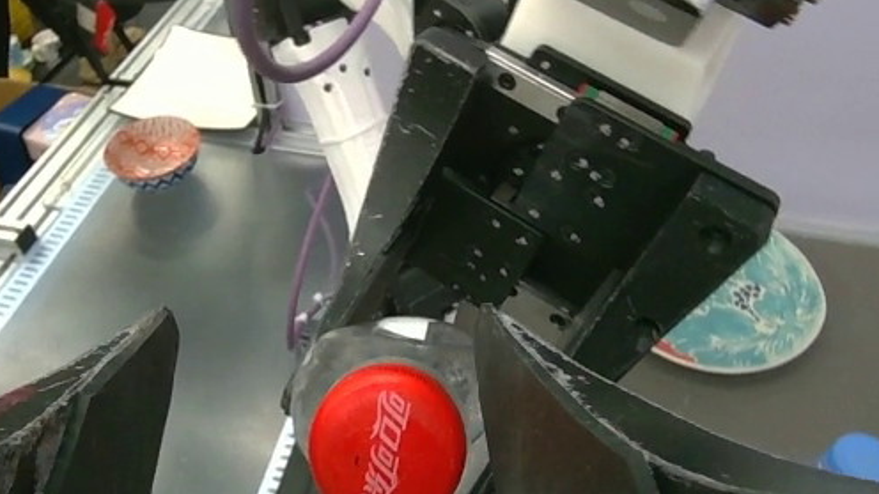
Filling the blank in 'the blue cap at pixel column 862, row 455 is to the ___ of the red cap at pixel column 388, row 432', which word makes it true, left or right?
Right
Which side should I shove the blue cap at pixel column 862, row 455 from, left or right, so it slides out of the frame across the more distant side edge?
Right
